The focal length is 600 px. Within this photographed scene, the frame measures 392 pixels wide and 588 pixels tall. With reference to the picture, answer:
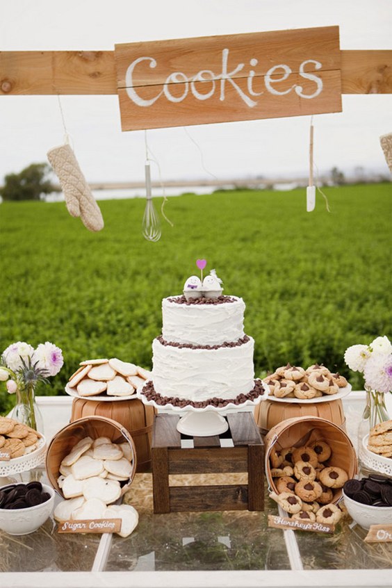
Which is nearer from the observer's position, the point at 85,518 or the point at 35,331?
the point at 85,518

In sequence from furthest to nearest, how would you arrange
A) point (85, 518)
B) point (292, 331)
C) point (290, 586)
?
point (292, 331) > point (85, 518) > point (290, 586)

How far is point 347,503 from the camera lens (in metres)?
2.56

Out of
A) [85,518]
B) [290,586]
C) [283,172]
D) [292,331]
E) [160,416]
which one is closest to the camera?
[290,586]

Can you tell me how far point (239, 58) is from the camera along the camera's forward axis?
110 inches

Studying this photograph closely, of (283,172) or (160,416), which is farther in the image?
(283,172)

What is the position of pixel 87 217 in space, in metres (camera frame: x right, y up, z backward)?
(-0.58, 0.41, -3.21)

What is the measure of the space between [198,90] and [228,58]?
196 mm

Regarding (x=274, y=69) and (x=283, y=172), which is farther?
(x=283, y=172)

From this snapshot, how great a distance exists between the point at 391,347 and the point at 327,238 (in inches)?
278

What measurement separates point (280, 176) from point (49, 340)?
441 cm

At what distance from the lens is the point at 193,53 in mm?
2787

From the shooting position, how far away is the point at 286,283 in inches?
339

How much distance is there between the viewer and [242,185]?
9.56m

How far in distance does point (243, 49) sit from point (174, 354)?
1.44 m

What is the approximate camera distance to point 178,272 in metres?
8.99

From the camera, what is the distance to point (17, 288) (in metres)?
8.80

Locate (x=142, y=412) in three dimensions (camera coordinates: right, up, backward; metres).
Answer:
(-0.29, -0.64, -3.25)

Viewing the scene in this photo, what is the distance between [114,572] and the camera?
2.27 m

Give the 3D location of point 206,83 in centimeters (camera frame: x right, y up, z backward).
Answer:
(5, 98, -281)

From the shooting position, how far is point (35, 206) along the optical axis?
10.6m

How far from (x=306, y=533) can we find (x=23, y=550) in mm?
1190

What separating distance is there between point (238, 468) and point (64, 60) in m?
2.05
